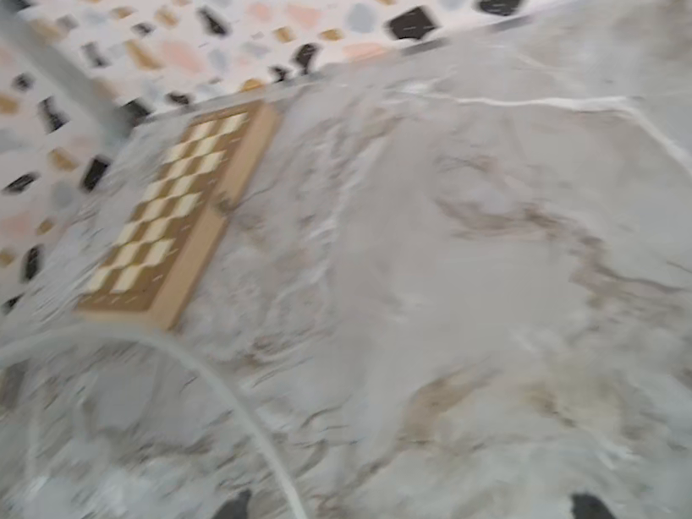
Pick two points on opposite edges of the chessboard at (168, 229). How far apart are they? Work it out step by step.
True size ≈ 23.7 cm
Edge pixels: (122, 320), (233, 107)
Apparent size = √((233 − 122)² + (320 − 107)²) = 240 px
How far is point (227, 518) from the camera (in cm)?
8.7
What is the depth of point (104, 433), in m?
0.457
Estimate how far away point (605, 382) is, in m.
0.287
